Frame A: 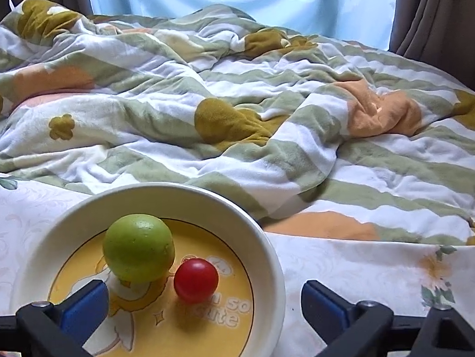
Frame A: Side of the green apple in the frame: left.
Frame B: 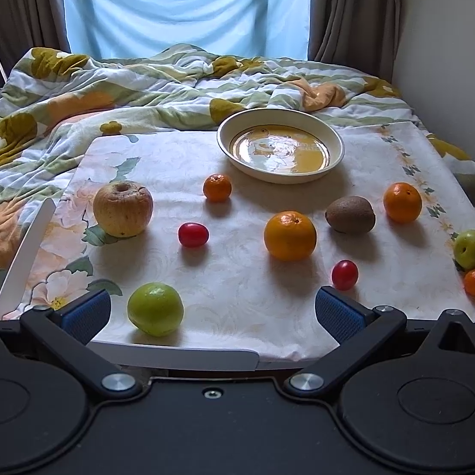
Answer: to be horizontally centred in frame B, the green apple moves left.
